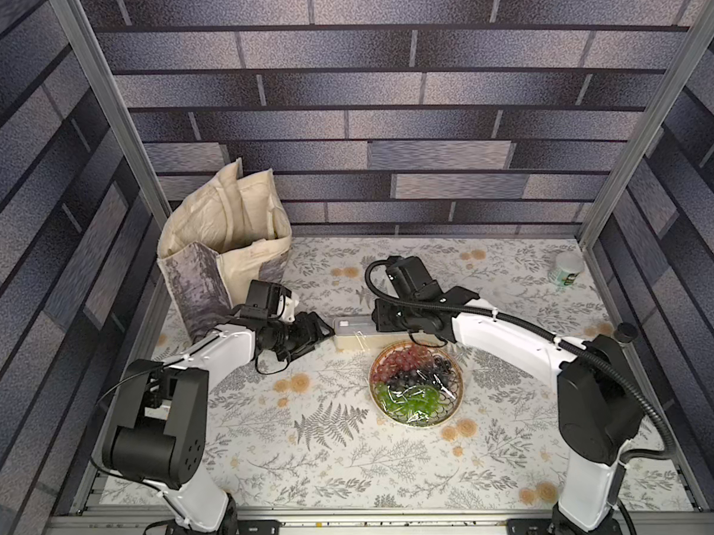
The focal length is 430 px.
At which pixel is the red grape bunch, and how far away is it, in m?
(397, 360), 0.931 m
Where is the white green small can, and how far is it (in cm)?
(569, 264), 108.6 cm
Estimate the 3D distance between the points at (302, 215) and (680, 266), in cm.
90.8
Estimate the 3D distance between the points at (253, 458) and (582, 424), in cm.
61.8
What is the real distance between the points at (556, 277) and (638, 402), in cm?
71.9
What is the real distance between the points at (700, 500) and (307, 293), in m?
0.942
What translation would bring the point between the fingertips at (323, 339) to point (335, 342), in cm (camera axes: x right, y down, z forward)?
2.3, 1.5, 5.6
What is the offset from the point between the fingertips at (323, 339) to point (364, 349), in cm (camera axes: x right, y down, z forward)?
9.0, 2.4, 1.4
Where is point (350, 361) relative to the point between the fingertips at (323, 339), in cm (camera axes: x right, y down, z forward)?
5.7, 5.8, 5.1
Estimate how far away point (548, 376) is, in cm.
52.8
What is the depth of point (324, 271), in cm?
116.7
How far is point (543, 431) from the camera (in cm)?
88.7
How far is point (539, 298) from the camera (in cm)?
110.4
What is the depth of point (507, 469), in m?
0.837
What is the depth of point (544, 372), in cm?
53.2
